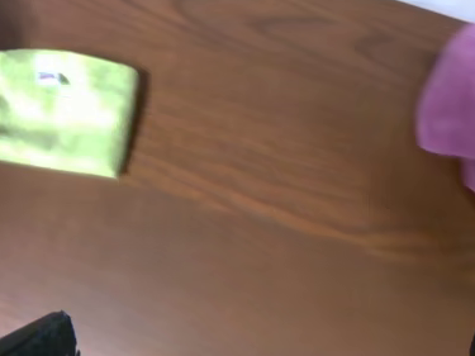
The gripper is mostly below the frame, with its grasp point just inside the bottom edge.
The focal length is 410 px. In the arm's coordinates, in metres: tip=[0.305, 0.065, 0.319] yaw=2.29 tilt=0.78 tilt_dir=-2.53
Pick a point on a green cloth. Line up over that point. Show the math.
Green cloth: pixel (58, 94)
Going straight down, the gripper lands at: (236, 347)
Offset right in the image ≈ -0.197 m
Offset up in the image ≈ 0.249 m
Image right, in the arm's axes = (cos(yaw), sin(yaw)) = (cos(2.29), sin(2.29)) = (-0.659, 0.752)
Image up, in the arm's axes = (-sin(yaw), cos(yaw)) = (-0.752, -0.659)
Move = offset right × image right + offset up × image up = -0.197 × (-0.659, 0.752) + 0.249 × (-0.752, -0.659) = (-0.057, -0.312) m
New position = tip + move = (0.305, 0.065) + (-0.057, -0.312) = (0.248, -0.247) m
Distance to move = √((-0.057)² + (-0.312)²) = 0.317 m
Lined up to begin with (within 0.02 m)? 0.317 ≥ 0.02, so no
